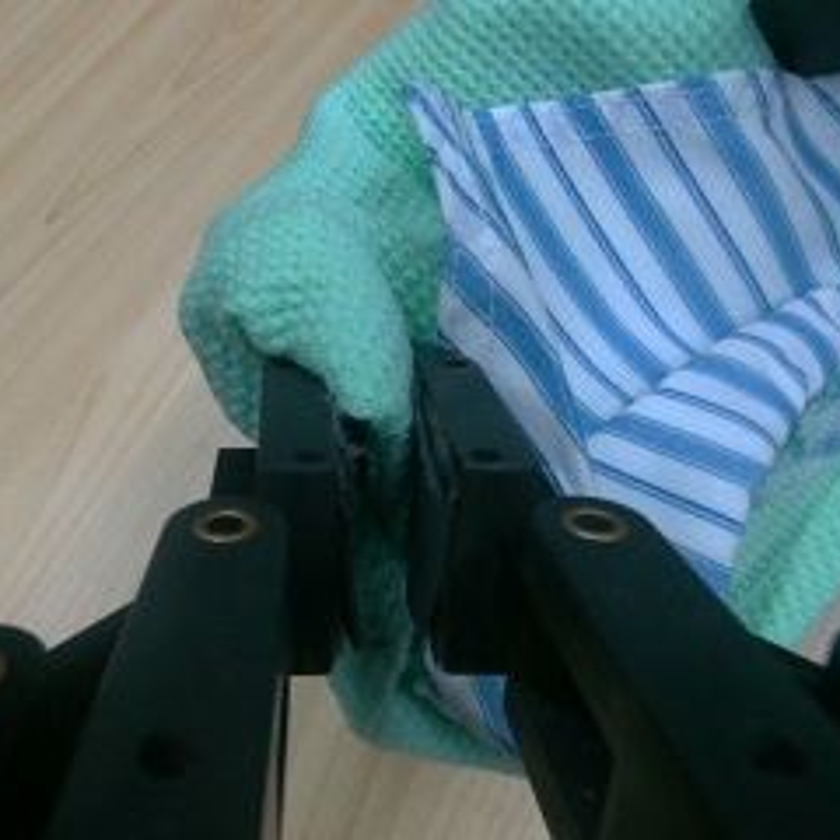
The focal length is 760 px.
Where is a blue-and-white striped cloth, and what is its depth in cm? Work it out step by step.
Pixel: (729, 239)
Opposite edges: (703, 77), (734, 552)
Apparent size = sqrt((734 - 703)^2 + (552 - 77)^2) = 476 px
True size ≈ 7.0 cm
Distance from the camera = focal length * true size / apparent size = 760 * 7.0 / 476 = 11.2 cm
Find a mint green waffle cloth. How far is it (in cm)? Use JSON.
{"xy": [313, 285], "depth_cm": 9.4}
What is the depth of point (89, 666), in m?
0.067
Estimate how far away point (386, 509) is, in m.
0.100
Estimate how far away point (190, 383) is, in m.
0.253
